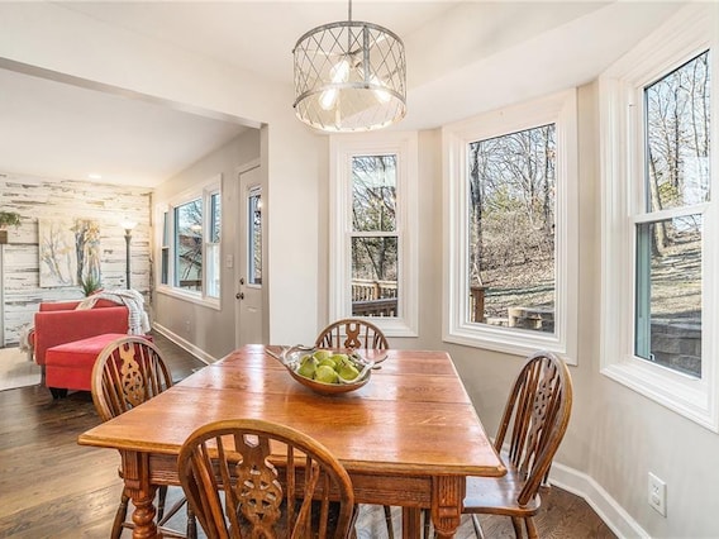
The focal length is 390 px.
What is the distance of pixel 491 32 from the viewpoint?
1836 mm

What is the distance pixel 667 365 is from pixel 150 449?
6.66ft

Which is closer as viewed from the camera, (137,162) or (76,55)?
(76,55)

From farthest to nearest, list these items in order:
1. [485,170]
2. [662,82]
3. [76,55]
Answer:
[485,170]
[76,55]
[662,82]

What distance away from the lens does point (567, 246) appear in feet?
7.10

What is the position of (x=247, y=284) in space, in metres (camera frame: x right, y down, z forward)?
(-1.12, 0.15, 3.87)

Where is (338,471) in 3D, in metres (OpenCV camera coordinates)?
(-0.04, 0.43, 0.82)

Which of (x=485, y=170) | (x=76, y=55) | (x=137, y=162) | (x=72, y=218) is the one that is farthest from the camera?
(x=72, y=218)

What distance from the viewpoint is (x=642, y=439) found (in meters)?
1.70

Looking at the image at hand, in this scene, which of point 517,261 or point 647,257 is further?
point 517,261

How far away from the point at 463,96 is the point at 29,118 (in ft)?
13.1

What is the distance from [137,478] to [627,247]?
88.3 inches

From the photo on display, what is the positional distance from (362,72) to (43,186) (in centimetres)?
679

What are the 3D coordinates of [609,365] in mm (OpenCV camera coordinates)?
(1283, 490, 1957)

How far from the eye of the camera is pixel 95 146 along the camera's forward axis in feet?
14.8

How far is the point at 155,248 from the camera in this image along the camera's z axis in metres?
6.81

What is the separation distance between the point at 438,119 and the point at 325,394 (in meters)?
2.02

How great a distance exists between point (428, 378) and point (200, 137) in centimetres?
373

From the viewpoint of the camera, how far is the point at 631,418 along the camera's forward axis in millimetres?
1783

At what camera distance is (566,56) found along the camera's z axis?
180 centimetres

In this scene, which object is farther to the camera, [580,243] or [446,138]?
[446,138]

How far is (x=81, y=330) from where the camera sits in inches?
151

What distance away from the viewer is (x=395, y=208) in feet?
9.62
